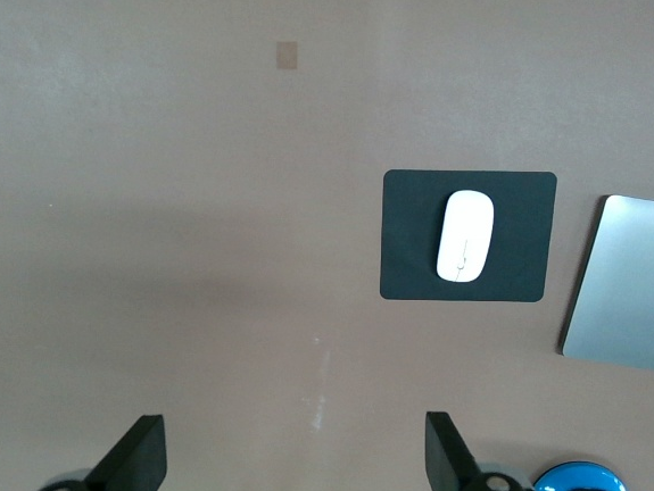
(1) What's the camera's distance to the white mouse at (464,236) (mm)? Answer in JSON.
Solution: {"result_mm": 536}
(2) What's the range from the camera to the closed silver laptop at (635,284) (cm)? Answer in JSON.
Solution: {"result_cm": 54.9}
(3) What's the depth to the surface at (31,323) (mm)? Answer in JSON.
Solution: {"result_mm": 590}
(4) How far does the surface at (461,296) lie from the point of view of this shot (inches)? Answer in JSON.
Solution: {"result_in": 22.2}
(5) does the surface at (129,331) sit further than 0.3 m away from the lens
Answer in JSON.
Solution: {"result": true}
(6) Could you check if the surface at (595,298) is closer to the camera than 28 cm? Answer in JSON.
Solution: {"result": false}
